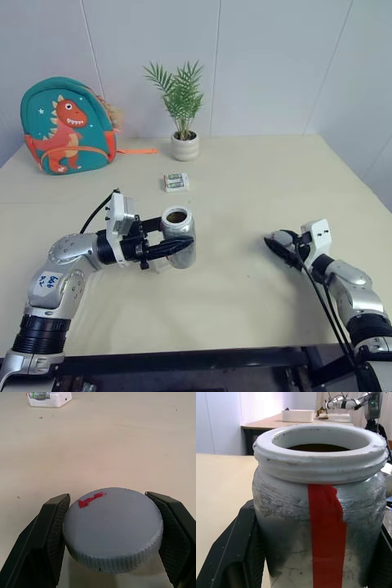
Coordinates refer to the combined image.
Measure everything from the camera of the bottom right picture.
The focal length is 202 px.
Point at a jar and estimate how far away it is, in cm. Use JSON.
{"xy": [322, 535], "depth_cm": 5.9}
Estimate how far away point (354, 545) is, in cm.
6.1
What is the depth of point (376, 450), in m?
0.058
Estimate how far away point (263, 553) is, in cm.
7.8
